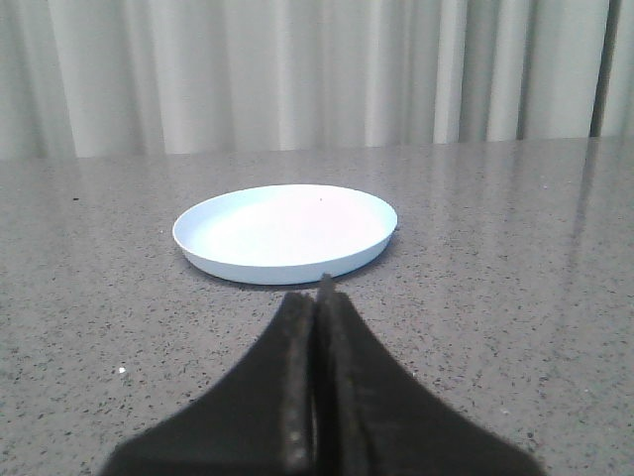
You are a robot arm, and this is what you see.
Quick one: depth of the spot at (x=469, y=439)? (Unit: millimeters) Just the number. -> 63
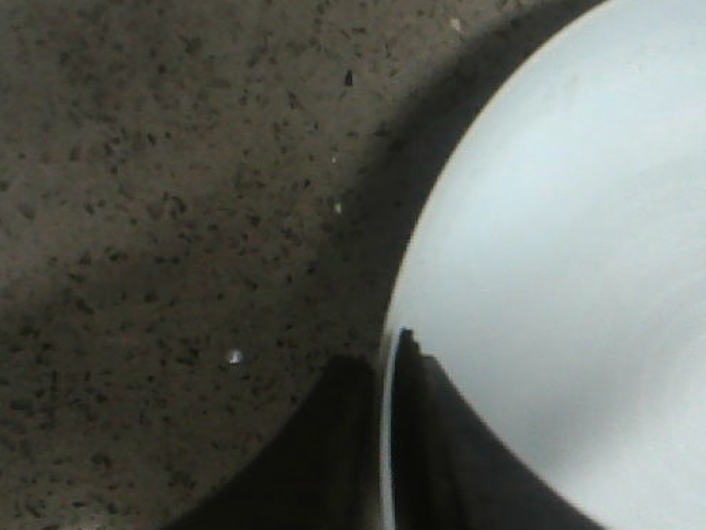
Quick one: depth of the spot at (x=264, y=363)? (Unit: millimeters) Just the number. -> 149
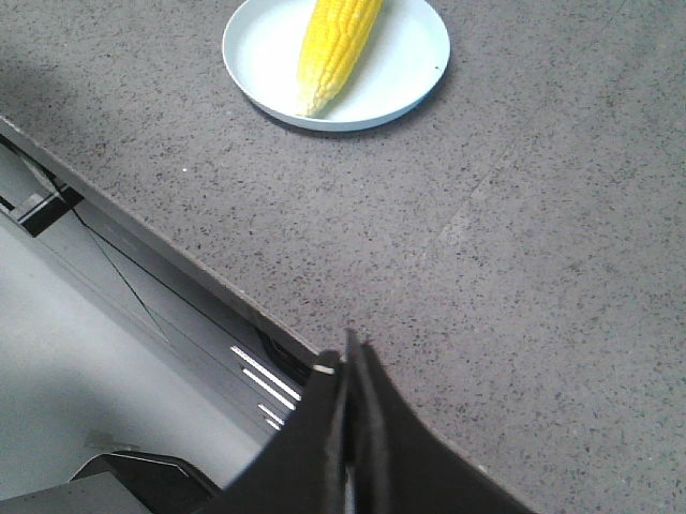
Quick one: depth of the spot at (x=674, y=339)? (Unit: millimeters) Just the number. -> 321
